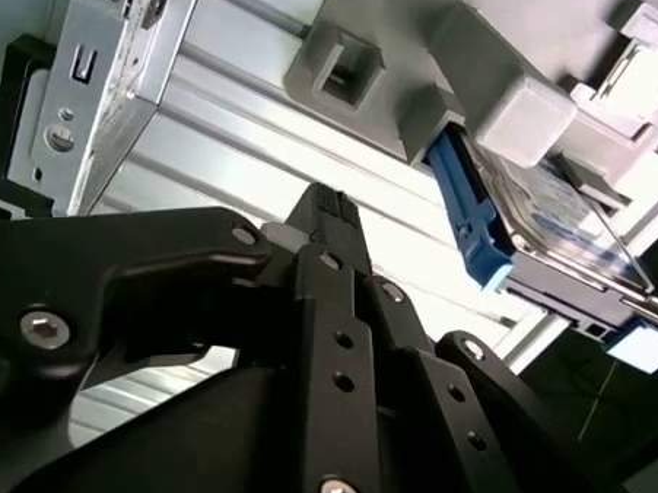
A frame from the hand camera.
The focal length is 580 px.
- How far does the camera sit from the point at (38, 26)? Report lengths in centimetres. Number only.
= 17.4
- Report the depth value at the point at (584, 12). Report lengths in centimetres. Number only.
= 32.4
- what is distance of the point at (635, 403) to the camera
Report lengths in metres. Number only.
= 1.684
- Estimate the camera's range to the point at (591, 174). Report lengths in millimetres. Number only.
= 363
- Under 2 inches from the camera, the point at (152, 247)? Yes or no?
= No.
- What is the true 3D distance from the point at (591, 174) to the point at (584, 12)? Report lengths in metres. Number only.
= 0.094
